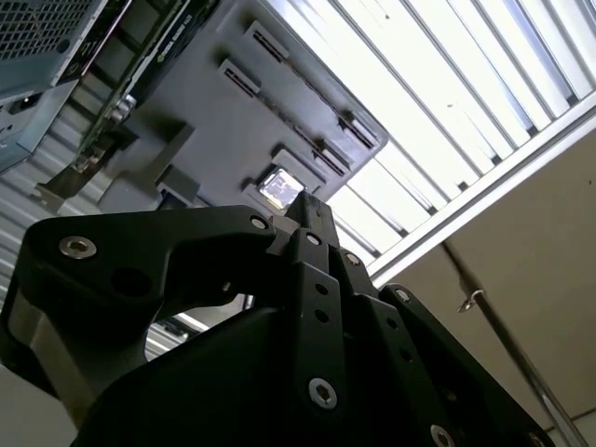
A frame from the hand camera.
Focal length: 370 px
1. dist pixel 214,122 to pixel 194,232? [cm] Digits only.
26.2
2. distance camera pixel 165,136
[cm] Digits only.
34.0
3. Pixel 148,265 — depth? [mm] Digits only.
76
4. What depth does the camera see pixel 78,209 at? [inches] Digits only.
15.2
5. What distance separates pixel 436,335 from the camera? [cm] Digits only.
10.0
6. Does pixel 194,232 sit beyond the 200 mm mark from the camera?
No
